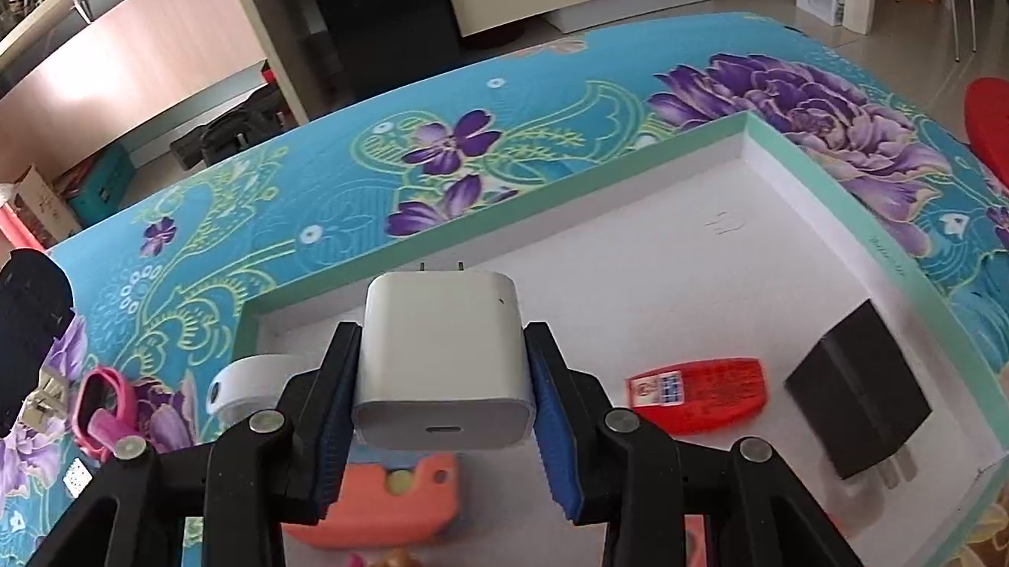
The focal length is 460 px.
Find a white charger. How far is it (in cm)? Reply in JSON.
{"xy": [440, 362], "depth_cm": 9.7}
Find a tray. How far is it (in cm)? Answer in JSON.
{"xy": [817, 181], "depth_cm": 16.4}
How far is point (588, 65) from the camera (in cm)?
31.8
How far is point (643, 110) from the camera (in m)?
0.268
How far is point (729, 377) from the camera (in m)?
0.128
